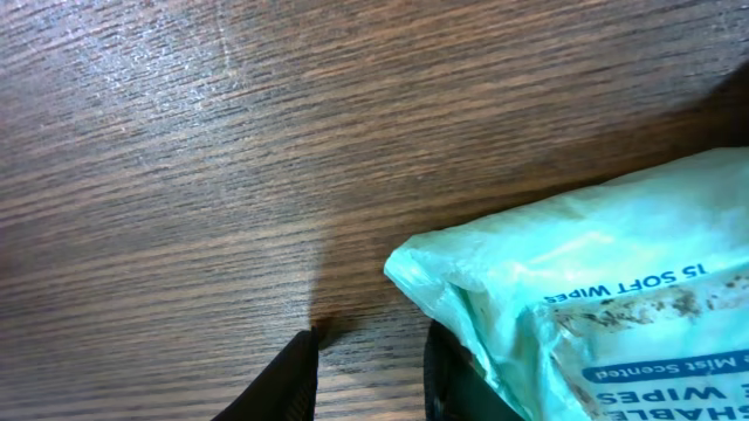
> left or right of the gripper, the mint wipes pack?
Right, I think.
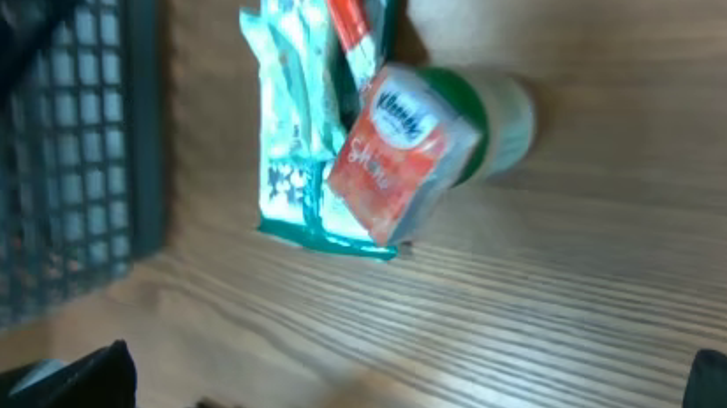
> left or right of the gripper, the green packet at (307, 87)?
Left, I think.
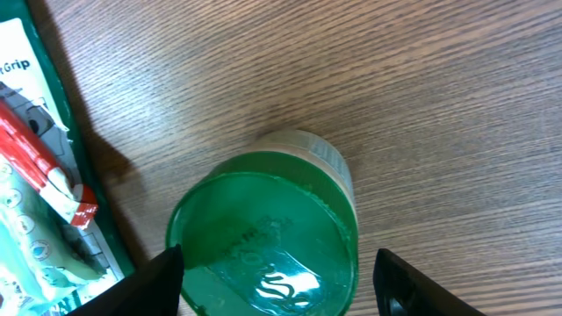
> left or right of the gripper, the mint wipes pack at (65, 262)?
Left, I think.
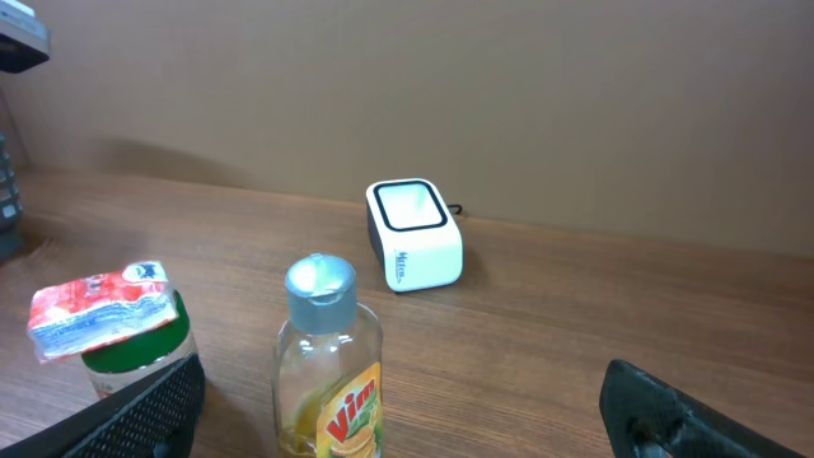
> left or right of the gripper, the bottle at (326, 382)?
Left, I think.
